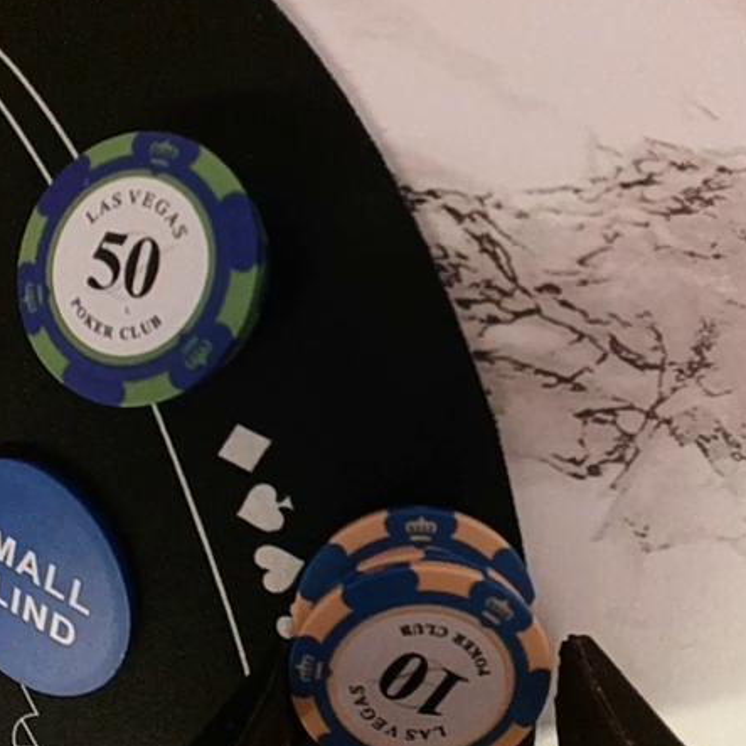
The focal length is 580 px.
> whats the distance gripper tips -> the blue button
0.078 metres
